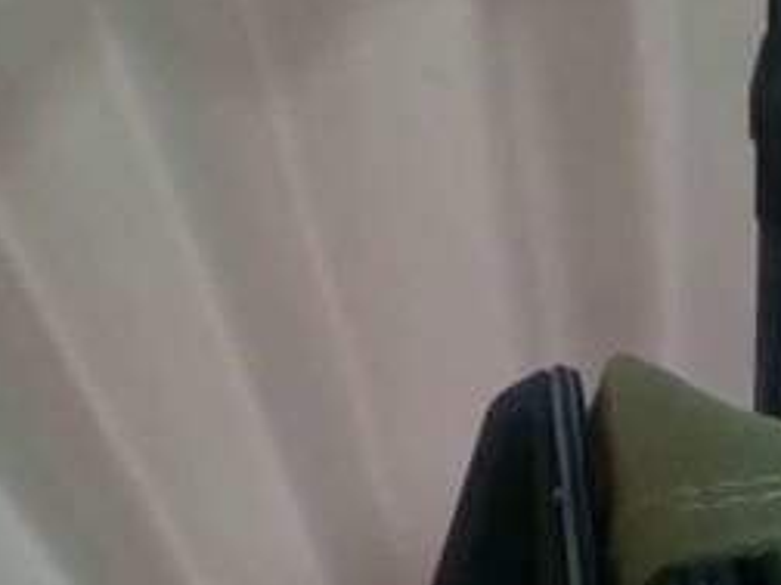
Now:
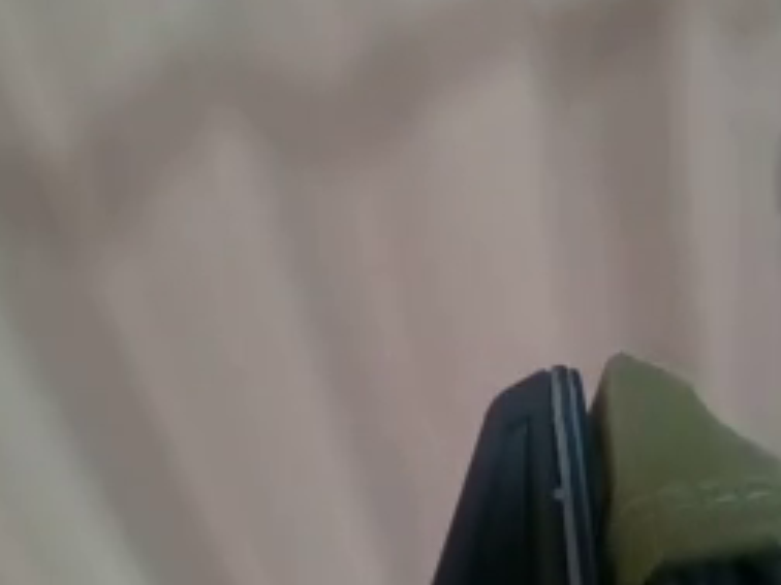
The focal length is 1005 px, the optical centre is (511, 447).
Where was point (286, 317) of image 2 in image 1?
[195, 252]
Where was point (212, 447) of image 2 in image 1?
[119, 395]
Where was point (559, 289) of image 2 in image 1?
[504, 221]
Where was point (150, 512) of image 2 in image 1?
[50, 467]
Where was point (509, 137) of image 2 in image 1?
[445, 50]
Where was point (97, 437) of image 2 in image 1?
out of view
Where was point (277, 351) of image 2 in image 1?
[186, 290]
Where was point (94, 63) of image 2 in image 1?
out of view
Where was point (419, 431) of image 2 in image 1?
[352, 376]
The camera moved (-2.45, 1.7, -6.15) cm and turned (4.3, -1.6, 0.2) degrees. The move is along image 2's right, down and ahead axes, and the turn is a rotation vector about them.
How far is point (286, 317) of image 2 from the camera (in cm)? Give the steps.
Same point in image 1: (195, 252)
Lens distortion: small
With the camera's turn undone = (195, 252) rotated by (-4.3, 1.6, -0.2) degrees = (228, 332)
Parallax in x = 228 − 286 = -58 px
Pixels from centre = 228 − 511 = -283 px
Depth = (focal length × move right − pixels from centre × move ahead) ÷ parallax = (1005 × (-2.45) − (-283) × (-6.15)) ÷ (-58) = (-2462.25 − 1740.45) ÷ (-58) = -4202.7 ÷ (-58) = 72.5 cm
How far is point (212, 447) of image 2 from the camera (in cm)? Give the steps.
Same point in image 1: (119, 395)
Lens distortion: small
With the camera's turn undone = (119, 395) rotated by (-4.3, 1.6, -0.2) degrees = (151, 472)
Parallax in x = 151 − 212 = -61 px
Pixels from centre = 151 − 511 = -360 px
Depth = (focal length × move right − pixels from centre × move ahead) ÷ parallax = (1005 × (-2.45) − (-360) × (-6.15)) ÷ (-61) = (-2462.25 − 2214) ÷ (-61) = -4676.25 ÷ (-61) = 76.7 cm
